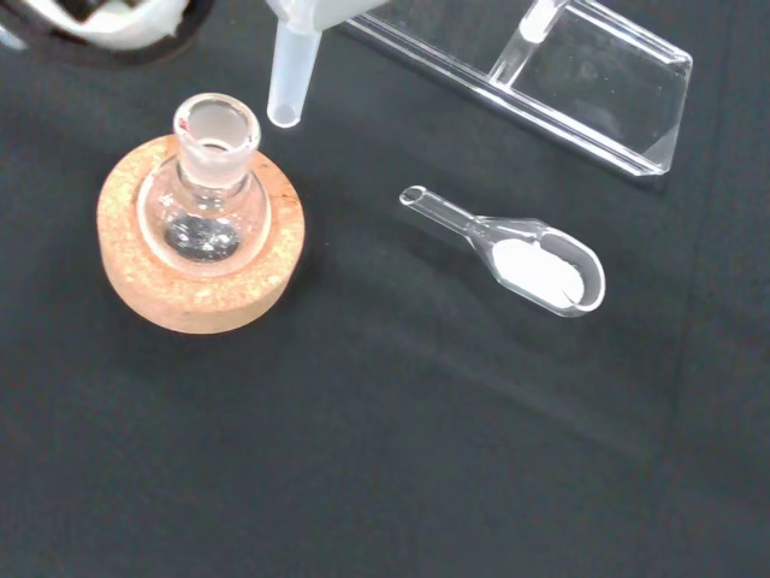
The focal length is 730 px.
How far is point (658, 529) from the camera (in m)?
0.34
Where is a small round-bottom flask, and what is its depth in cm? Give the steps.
Pixel: (205, 205)
Edge pixels: (142, 185), (261, 185)
Span in the image = 261 - 142 = 119 px
True span ≈ 4.5 cm
Distance from the camera = focal length * true span / span in the image = 730 * 4.5 / 119 = 27.6 cm
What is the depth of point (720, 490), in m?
0.35
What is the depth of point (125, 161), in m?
0.29
